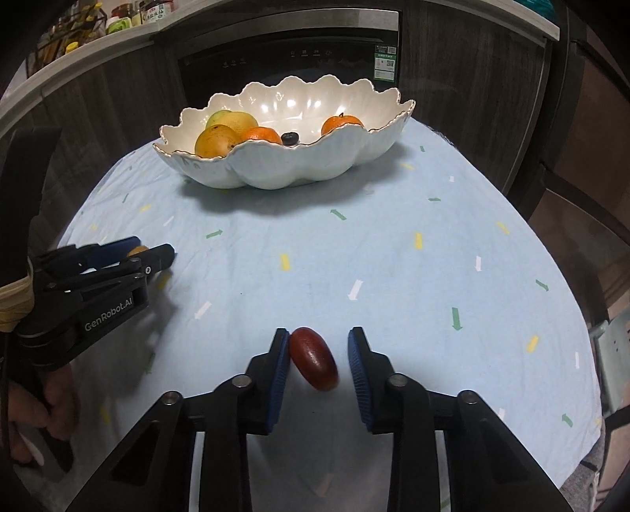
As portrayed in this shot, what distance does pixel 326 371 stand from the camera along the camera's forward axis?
0.11m

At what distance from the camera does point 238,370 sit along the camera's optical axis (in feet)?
0.39

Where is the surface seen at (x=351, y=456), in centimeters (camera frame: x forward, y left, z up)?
(9.0, -1.5, -8.7)

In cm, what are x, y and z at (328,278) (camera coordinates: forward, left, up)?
(15.3, -0.6, -0.4)

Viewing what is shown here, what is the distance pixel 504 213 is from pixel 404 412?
220 mm

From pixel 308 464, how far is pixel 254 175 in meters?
0.18

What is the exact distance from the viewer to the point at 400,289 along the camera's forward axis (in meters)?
0.14

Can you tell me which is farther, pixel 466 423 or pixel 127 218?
pixel 127 218

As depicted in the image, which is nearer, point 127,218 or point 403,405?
point 403,405

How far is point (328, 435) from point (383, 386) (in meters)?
0.05

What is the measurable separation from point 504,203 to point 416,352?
190mm

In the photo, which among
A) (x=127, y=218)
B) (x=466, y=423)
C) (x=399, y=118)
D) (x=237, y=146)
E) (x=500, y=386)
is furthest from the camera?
(x=127, y=218)

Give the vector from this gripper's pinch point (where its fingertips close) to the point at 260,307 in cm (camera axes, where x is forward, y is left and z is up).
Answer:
(1.3, 3.6, 1.5)

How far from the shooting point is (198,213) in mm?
203

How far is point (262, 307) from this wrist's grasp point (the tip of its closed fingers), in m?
0.04

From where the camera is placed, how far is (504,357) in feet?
0.36

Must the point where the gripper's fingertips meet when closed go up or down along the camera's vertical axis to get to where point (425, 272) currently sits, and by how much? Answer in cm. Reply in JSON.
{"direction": "up", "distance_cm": 3.6}

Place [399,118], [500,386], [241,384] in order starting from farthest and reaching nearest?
[399,118]
[500,386]
[241,384]

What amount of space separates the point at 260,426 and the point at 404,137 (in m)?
0.34

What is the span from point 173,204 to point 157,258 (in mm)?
99

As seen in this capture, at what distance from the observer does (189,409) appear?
2.56 inches

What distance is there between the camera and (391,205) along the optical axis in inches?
7.60

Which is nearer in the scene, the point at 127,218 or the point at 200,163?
the point at 200,163

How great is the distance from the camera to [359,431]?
0.10 m

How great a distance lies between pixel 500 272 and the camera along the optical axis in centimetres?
14.6

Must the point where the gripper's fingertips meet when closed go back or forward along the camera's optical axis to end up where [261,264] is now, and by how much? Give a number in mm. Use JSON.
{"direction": "forward", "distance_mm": 34}

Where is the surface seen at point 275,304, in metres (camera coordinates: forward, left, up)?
(0.144, 0.026, -0.019)
